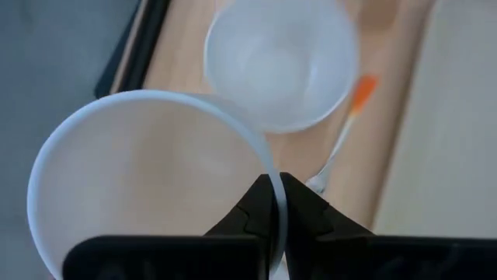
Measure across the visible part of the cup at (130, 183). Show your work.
True span ≈ 9.1 cm
Opposite edges: (28, 187), (279, 179)
Span in the image = √((279 - 28)² + (187 - 179)²) = 251 px
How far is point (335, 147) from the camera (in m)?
0.33
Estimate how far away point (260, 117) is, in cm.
32.9
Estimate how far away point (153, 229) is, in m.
0.13
